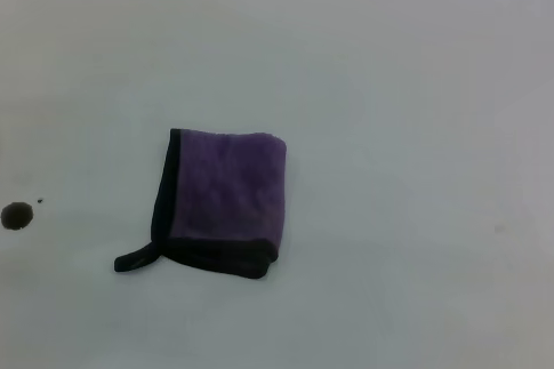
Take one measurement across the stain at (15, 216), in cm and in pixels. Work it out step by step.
Physical span ≈ 2.6 cm
Opposite edges: (0, 216), (32, 216)
Span in pixels = 32 − 0 = 32 px
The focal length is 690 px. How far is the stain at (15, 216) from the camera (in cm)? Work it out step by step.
Distance = focal length × physical span ÷ span in pixels = 690 × 2.6 ÷ 32 = 56.1 cm
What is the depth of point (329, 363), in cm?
50.1
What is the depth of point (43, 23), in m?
0.687
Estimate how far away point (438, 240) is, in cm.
55.0
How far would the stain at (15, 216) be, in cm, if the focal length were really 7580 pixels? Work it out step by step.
Distance = focal length × physical span ÷ span in pixels = 7580 × 2.6 ÷ 32 = 615.9 cm
